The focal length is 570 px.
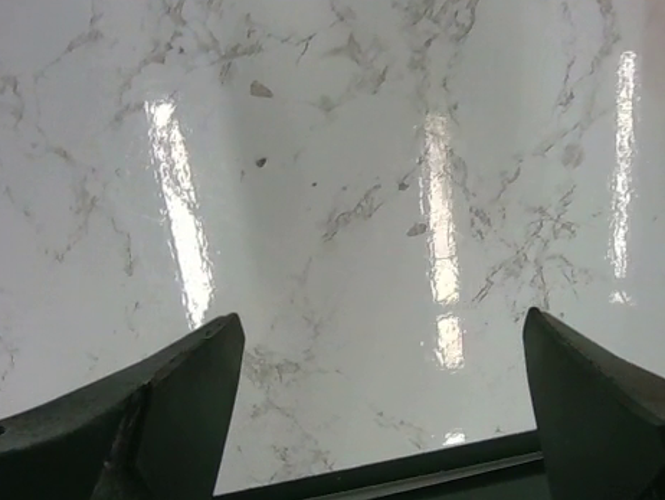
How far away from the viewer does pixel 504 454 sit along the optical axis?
1.131ft

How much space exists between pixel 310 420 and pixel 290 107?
0.171 m

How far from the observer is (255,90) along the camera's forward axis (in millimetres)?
269

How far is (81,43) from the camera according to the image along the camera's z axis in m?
0.256

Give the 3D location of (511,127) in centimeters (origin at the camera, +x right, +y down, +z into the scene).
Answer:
(9.3, -6.4, 28.6)

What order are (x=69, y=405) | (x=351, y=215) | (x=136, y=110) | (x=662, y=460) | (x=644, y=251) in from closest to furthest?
(x=662, y=460) → (x=69, y=405) → (x=136, y=110) → (x=351, y=215) → (x=644, y=251)

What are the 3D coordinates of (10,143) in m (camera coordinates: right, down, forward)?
(-0.142, -0.047, 0.264)

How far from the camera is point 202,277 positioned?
0.290 m

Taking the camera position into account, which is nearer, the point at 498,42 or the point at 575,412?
the point at 575,412

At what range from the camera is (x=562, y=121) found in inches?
11.35

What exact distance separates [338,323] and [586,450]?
0.693 ft

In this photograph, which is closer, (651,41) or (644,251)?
(651,41)

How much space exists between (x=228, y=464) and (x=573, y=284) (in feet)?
0.729

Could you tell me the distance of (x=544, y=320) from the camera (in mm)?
130

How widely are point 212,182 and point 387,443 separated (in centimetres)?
18.0

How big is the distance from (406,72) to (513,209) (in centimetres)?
9.3

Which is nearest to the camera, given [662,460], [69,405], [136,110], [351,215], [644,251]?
[662,460]

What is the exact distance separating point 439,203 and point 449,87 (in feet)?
0.194

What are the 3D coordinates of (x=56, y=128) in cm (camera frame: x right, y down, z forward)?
(-12.3, -5.4, 26.5)

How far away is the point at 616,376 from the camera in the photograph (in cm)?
9.3

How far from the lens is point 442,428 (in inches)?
13.07

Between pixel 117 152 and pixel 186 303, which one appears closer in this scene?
pixel 117 152

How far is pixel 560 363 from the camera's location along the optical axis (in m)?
0.113
